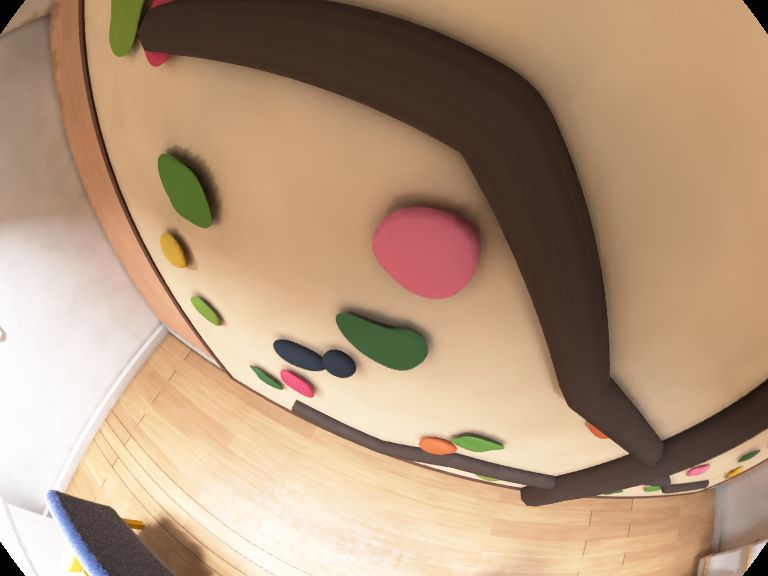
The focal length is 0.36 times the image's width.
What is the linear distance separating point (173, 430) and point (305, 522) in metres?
1.260

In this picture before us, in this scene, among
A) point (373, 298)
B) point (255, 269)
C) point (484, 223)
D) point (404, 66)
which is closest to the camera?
point (404, 66)

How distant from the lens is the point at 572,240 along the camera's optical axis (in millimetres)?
214

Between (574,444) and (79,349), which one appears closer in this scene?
(574,444)

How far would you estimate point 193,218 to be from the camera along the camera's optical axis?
471mm

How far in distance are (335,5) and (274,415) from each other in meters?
2.175

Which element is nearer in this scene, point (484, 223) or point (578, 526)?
point (484, 223)

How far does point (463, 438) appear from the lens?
72.8 centimetres

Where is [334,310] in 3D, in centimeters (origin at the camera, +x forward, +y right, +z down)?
(54.3, -9.8, 4.5)

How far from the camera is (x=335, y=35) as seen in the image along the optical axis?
0.162m

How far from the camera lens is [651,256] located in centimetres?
22.7

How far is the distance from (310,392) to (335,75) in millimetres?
922

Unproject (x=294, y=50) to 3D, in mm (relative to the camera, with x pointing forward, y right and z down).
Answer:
(176, -81, -214)

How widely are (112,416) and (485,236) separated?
3.101 m

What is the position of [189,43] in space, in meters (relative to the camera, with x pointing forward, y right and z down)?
(0.183, -0.239, -0.301)

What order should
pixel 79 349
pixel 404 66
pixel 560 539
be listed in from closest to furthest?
1. pixel 404 66
2. pixel 560 539
3. pixel 79 349

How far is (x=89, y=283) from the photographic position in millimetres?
1288

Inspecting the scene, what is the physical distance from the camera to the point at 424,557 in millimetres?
1143

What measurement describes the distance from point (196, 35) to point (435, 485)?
2174 millimetres

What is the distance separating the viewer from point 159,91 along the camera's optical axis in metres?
0.307

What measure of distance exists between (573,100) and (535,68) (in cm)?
4.7

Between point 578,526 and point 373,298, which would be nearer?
point 373,298

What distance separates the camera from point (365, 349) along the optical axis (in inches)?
21.18
